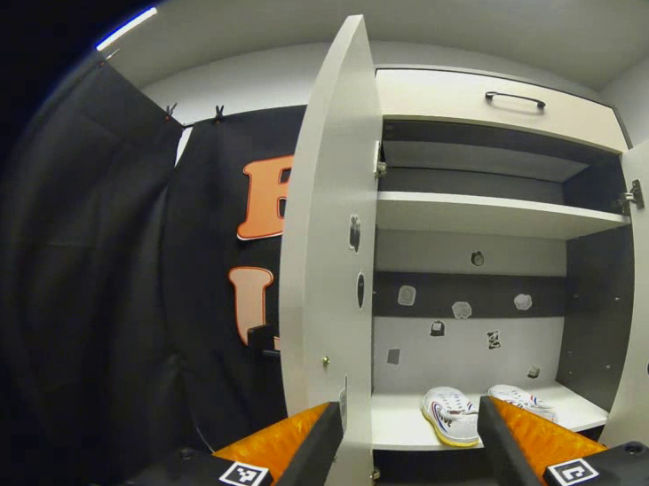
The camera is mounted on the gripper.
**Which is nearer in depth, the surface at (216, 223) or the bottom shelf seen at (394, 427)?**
The bottom shelf seen at (394, 427) sits closer.

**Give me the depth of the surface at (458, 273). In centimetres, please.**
I'd estimate 61.9 cm.

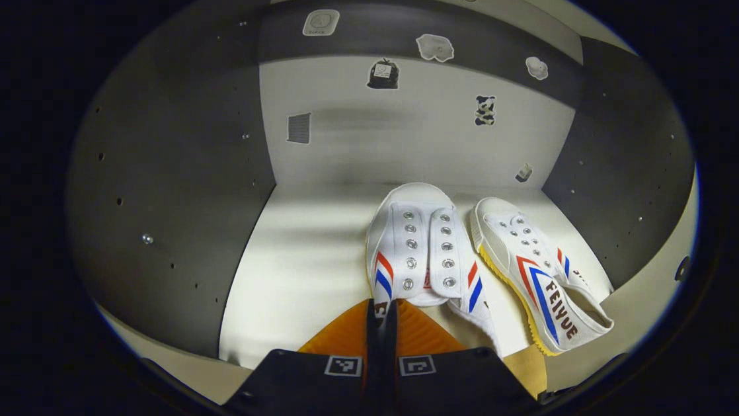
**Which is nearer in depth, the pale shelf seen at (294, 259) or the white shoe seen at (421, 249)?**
The white shoe sits closer.

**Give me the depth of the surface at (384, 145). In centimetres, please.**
I'd estimate 27.7 cm.

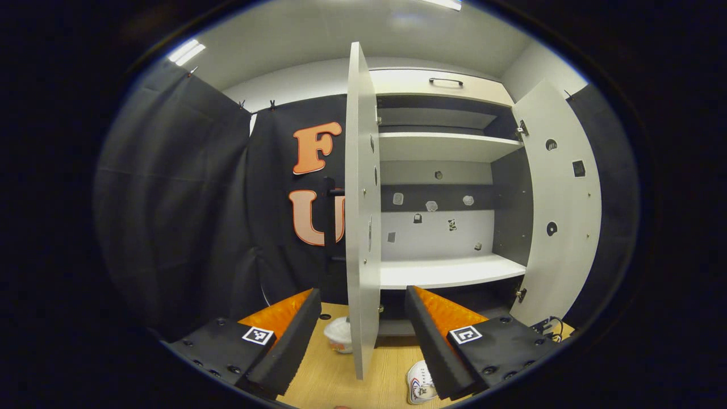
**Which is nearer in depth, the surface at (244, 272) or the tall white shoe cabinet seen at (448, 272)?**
The tall white shoe cabinet seen at (448, 272) sits closer.

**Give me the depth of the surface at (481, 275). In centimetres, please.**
I'd estimate 39.0 cm.

